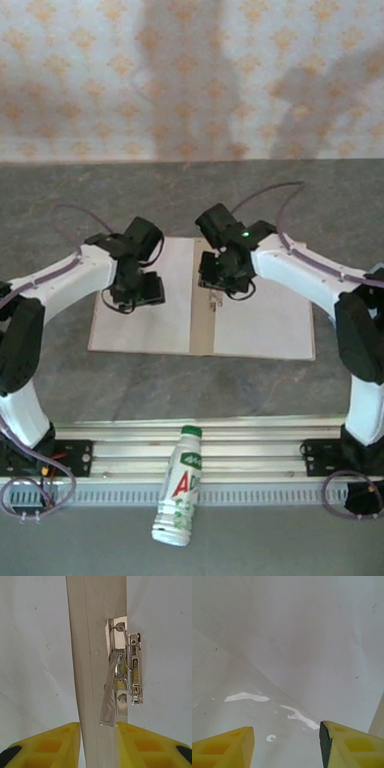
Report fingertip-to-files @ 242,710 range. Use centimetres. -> 5.4
